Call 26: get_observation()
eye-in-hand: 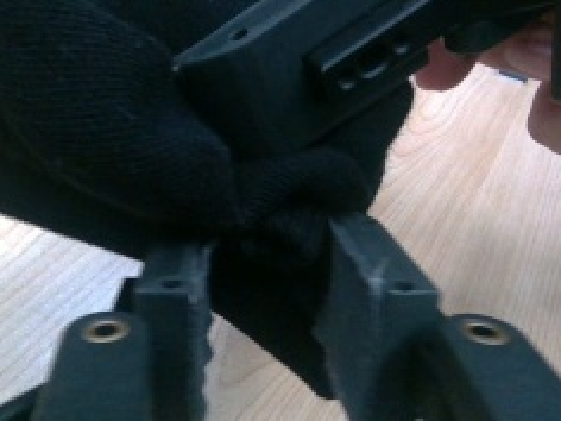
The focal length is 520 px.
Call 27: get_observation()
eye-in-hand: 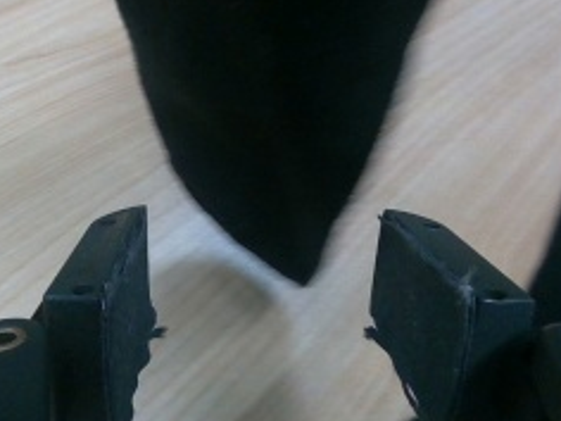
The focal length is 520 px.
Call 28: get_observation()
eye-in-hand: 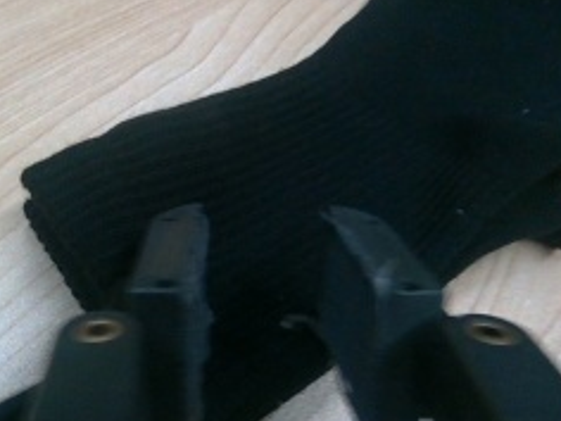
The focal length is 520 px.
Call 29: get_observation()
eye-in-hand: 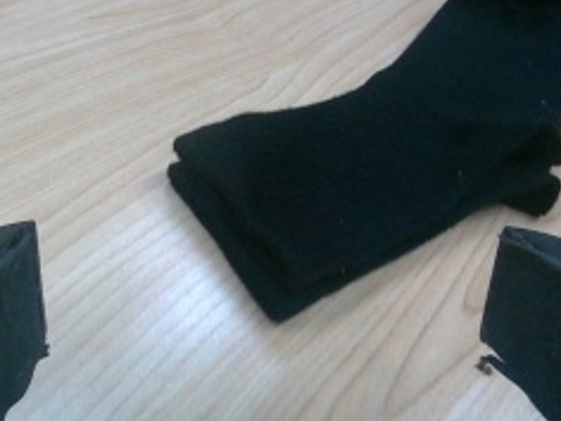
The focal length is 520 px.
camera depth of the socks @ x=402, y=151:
0.22 metres
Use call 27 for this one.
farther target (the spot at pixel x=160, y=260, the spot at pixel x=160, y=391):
The spot at pixel x=160, y=260
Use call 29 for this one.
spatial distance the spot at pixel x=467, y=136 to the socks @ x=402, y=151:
0.03 metres
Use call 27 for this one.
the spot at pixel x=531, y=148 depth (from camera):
0.23 metres
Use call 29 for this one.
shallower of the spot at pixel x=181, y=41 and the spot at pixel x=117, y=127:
The spot at pixel x=117, y=127
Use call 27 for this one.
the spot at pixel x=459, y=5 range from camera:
0.30 metres
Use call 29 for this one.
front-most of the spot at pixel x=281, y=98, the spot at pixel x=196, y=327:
The spot at pixel x=196, y=327
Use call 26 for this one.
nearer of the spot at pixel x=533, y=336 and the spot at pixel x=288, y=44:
The spot at pixel x=288, y=44
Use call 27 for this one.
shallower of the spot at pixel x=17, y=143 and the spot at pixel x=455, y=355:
The spot at pixel x=455, y=355
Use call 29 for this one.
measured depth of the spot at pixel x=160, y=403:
0.13 metres
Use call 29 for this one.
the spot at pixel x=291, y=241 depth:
0.18 metres
